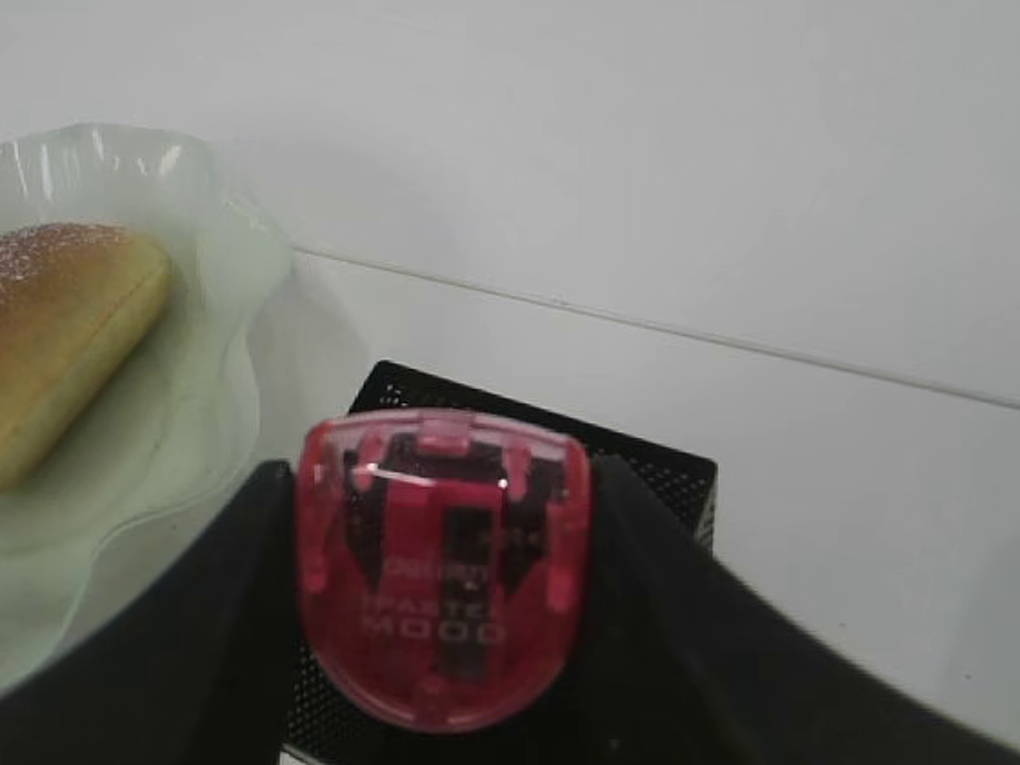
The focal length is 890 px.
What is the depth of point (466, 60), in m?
0.417
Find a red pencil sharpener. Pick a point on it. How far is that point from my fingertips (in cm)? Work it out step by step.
Where the fingertips would meet: at (433, 485), depth ~ 12.1 cm
Red pencil sharpener: at (442, 586), depth ~ 10.7 cm
Forward = object depth - fingertip depth = 10.7 - 12.1 = -1.4 cm
Right of the fingertips ~ 0.1 cm
Down from the fingertips ~ 0.9 cm
Distance = sqrt(forward**2 + right**2 + down**2) = sqrt((-1.4)**2 + 0.1**2 + 0.9**2) = 1.7 cm
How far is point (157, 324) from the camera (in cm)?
35.0
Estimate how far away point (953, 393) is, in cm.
27.0
